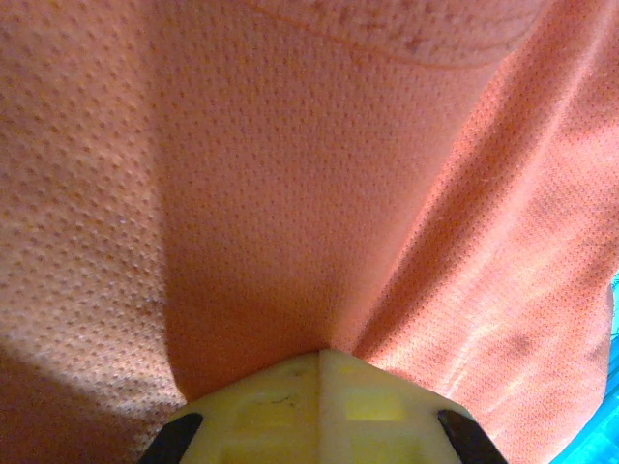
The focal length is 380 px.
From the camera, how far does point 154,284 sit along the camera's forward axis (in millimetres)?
72

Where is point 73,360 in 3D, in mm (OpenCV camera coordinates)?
(-44, 23, 68)

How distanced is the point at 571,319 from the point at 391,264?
8.5cm

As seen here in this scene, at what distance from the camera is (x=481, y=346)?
0.403ft

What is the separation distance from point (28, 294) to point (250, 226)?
0.125ft

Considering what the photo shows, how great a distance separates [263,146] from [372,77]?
2.3cm

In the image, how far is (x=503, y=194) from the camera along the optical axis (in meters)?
0.091

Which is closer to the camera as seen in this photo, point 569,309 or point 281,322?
point 281,322

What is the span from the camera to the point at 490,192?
3.56 inches

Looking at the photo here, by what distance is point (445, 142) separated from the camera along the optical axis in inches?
3.20

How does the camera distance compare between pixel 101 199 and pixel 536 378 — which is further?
pixel 536 378

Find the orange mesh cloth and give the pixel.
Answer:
(291, 193)

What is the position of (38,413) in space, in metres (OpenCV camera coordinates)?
(-0.051, 0.033, 0.069)

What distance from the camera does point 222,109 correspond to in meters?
0.062

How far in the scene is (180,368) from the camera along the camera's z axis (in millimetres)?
81

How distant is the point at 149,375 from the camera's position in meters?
0.078

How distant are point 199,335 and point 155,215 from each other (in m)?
0.029

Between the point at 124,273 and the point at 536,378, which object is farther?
the point at 536,378
